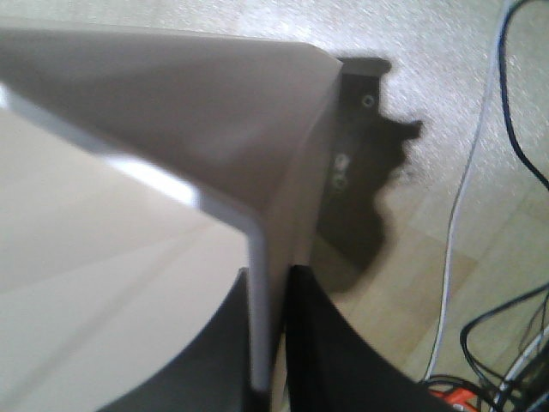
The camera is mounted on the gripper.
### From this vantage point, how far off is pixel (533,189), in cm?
59.9 cm

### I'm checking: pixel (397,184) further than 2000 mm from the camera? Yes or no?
No

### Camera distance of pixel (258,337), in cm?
8.1 cm

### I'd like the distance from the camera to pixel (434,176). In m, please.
0.638 m

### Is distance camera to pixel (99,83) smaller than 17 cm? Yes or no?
Yes

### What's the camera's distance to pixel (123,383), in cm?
25.5 cm

